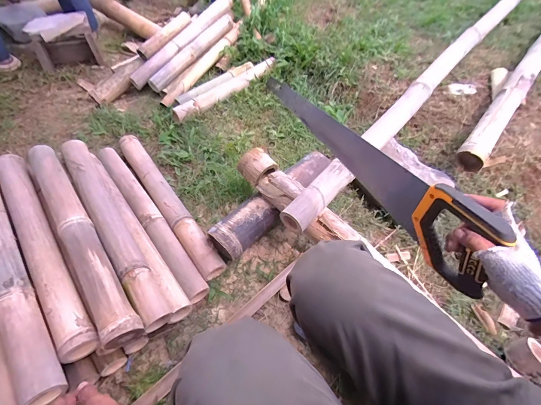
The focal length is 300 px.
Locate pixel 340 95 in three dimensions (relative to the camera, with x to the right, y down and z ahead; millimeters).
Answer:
(274, -416, 1152)

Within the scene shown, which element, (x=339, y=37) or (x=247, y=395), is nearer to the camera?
(x=247, y=395)

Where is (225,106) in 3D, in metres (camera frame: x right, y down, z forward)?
(-0.180, -0.385, 1.184)

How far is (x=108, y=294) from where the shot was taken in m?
0.58

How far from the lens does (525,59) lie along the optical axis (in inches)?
38.60

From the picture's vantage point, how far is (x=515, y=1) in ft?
4.28

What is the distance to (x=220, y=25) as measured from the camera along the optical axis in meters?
1.33

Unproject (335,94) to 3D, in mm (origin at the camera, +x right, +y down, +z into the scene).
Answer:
(257, -428, 1166)

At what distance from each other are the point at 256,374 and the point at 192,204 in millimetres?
740

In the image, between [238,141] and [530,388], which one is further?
[238,141]

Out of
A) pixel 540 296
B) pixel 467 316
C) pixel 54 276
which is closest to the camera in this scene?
pixel 540 296

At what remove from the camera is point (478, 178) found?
865mm

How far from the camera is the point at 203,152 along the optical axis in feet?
3.35

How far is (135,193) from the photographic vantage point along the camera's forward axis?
86.7 cm

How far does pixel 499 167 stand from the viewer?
34.29 inches

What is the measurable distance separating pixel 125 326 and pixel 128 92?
105.5 centimetres

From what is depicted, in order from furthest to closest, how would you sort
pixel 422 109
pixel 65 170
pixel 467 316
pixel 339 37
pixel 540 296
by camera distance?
pixel 339 37, pixel 422 109, pixel 65 170, pixel 467 316, pixel 540 296

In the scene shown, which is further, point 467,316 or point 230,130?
point 230,130

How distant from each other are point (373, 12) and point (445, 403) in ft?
5.49

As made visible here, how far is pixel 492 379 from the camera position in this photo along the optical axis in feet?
1.02

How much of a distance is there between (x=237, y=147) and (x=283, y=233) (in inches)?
14.25

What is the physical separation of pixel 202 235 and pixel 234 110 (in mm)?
606

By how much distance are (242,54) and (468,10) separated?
3.577 ft
